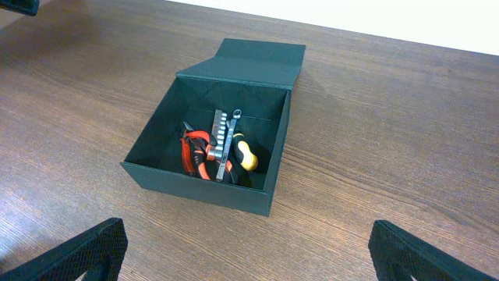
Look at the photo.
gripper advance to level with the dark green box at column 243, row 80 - 34.2 centimeters
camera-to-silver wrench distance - 44.1 centimeters
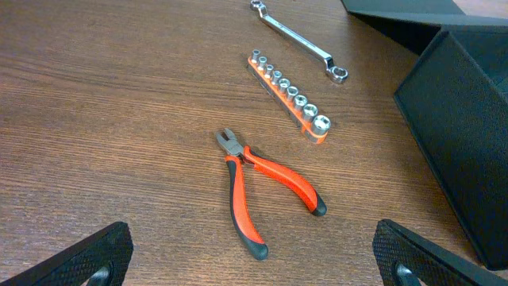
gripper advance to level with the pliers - 11.9 centimeters
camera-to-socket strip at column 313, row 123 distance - 23.1 centimeters
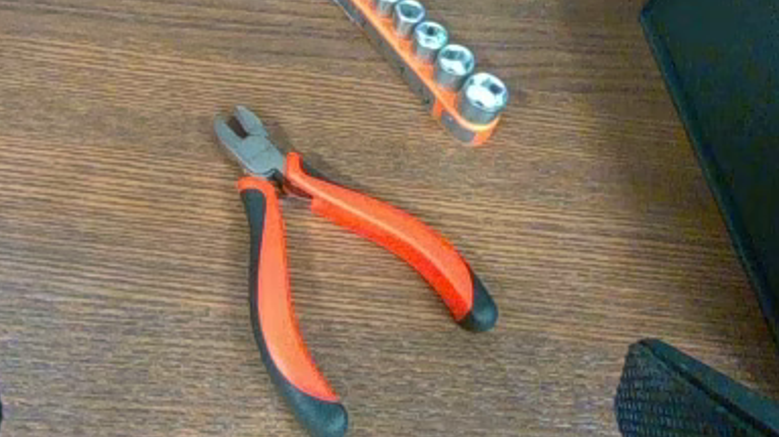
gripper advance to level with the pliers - 11.9 centimeters
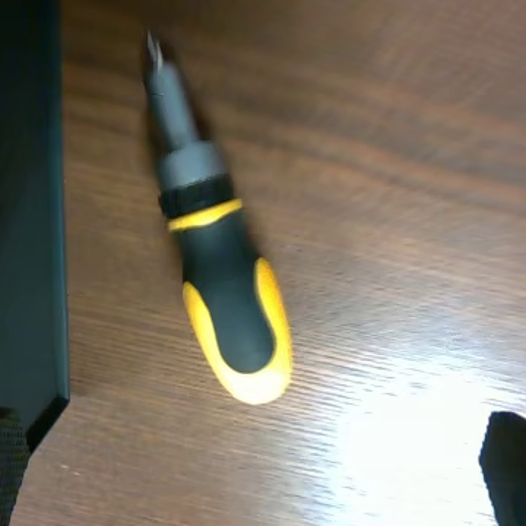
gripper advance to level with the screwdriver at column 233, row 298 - 5.7 centimeters
